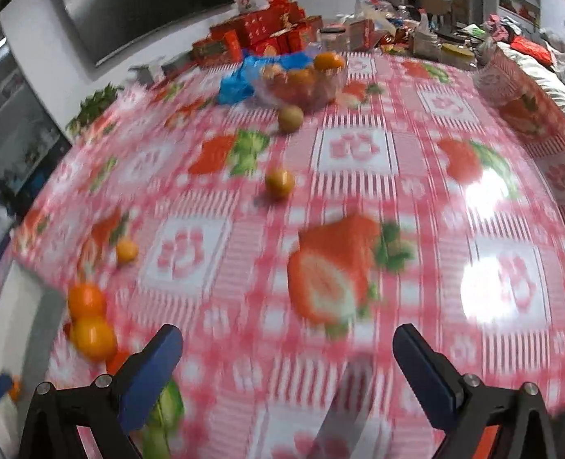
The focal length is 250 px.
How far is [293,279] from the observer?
159mm

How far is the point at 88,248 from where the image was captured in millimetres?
229

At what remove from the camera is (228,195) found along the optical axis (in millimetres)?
216

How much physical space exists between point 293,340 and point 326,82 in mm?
270

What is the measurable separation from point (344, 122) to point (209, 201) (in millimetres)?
163

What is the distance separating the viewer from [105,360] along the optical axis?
0.142m

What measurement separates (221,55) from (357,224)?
2.014 meters

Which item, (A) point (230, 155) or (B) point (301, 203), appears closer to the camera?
(B) point (301, 203)

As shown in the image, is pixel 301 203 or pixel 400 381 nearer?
pixel 400 381

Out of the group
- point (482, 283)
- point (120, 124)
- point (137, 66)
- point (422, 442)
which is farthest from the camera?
point (137, 66)

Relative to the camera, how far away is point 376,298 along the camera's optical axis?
0.458ft

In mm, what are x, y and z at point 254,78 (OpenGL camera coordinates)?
(-36, 197, -283)

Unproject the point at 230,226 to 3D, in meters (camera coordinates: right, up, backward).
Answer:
(-0.041, 0.003, -0.195)

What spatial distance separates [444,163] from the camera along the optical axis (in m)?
0.192

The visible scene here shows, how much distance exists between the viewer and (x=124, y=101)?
0.456 metres

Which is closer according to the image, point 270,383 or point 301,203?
point 270,383

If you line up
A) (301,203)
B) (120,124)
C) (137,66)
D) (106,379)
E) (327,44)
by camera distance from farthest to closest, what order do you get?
(137,66) > (327,44) > (120,124) > (301,203) > (106,379)

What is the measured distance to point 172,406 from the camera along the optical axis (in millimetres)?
122

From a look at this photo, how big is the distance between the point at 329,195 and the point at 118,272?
0.655ft

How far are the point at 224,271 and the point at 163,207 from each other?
108 mm

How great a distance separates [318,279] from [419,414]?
0.345 feet

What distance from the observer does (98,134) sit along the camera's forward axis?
0.404 metres

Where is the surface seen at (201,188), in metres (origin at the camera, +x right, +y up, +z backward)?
(-0.077, 0.041, -0.231)
